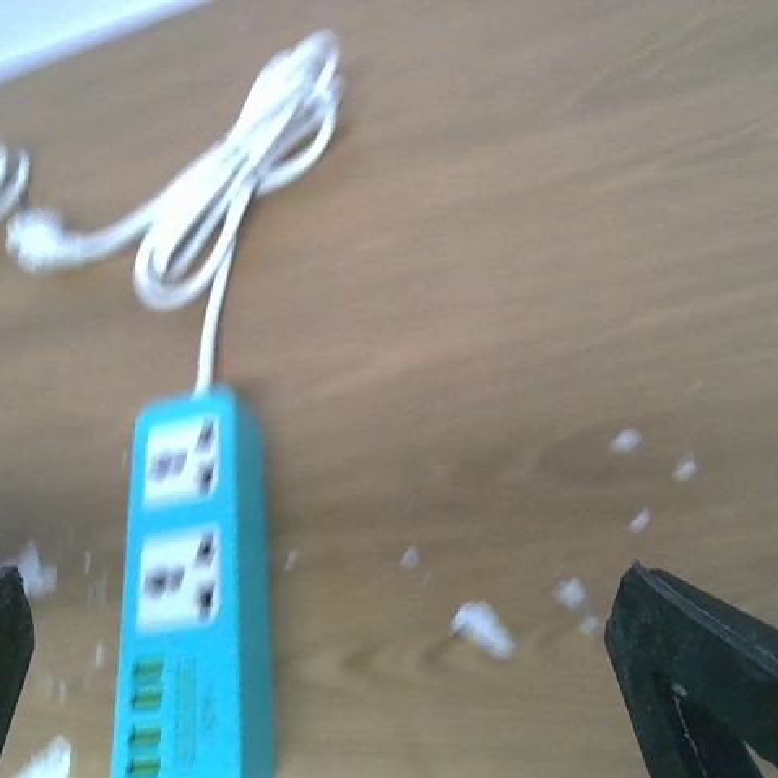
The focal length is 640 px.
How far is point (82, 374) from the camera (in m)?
0.35
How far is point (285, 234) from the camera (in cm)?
35.6
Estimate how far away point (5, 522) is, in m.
0.32
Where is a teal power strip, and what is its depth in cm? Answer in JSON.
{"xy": [195, 665], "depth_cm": 22.6}
